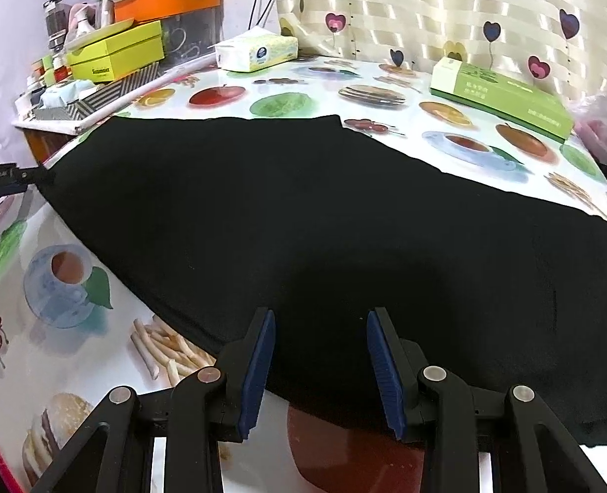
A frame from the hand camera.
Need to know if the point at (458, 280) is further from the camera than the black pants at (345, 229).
no

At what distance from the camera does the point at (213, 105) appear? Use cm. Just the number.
36

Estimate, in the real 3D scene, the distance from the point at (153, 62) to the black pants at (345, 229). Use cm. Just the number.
64

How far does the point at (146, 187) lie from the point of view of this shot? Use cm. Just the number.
23

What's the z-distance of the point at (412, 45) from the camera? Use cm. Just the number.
49

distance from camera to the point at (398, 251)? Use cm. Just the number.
17

